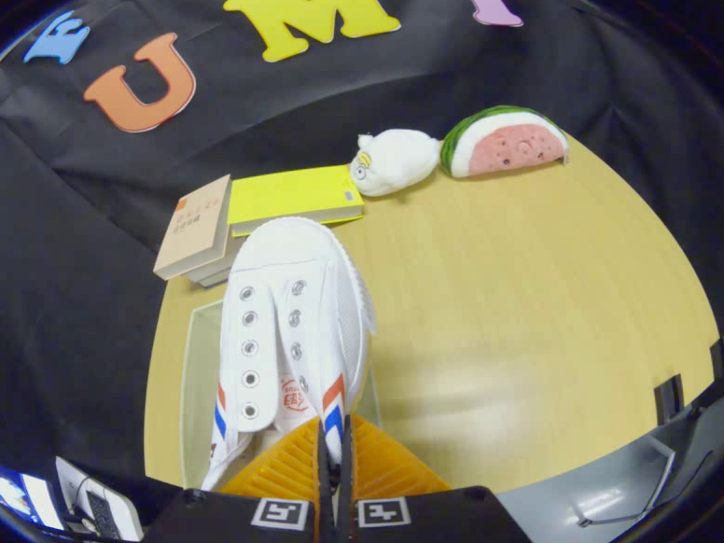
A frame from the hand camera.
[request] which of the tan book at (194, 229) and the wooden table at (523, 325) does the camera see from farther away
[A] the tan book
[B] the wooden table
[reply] A
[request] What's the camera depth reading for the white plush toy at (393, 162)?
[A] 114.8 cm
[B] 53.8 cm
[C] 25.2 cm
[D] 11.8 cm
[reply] B
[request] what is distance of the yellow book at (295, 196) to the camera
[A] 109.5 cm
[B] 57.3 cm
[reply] B
